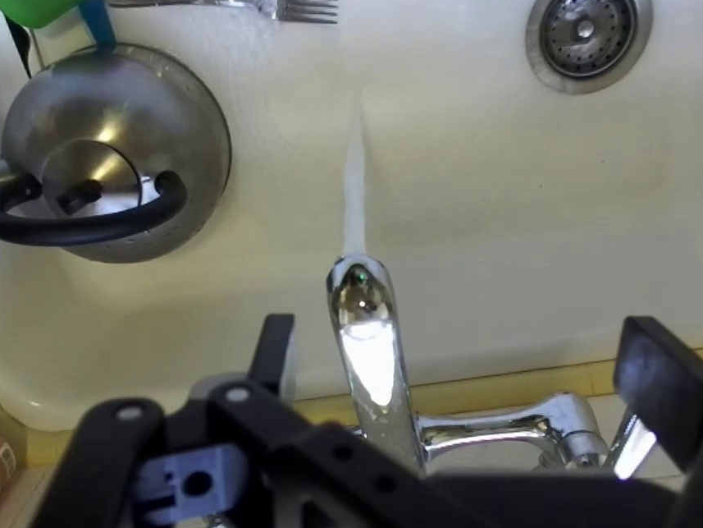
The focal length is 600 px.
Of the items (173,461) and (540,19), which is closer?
(173,461)

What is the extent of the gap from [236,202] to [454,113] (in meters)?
0.234

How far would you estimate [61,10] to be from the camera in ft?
1.672

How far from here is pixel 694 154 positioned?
583 millimetres

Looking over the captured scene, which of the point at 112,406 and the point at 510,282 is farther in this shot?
the point at 510,282

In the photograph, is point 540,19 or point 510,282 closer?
point 540,19

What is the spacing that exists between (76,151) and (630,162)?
50.4 cm

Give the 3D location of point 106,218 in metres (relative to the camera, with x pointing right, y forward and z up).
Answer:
(-0.162, 0.394, 0.030)

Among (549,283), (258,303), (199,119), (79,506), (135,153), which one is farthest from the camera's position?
(258,303)

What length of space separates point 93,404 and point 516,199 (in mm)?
454

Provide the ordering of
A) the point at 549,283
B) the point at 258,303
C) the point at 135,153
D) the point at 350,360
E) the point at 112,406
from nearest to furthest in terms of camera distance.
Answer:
the point at 112,406 < the point at 350,360 < the point at 135,153 < the point at 549,283 < the point at 258,303

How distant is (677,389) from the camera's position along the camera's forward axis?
0.131 metres

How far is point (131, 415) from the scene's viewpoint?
105 millimetres

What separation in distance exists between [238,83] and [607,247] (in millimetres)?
398

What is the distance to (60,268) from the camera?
2.009ft

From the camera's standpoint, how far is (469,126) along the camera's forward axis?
1.924 ft

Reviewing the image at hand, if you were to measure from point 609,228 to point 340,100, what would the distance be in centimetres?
30.1

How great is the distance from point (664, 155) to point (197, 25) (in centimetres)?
45.9

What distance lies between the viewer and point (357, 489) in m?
0.083

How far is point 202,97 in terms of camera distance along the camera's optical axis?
552 mm

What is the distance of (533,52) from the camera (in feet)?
1.832

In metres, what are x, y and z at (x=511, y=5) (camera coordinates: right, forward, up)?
(0.141, 0.541, 0.228)

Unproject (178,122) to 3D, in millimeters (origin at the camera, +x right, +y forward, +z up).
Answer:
(-150, 519, 122)
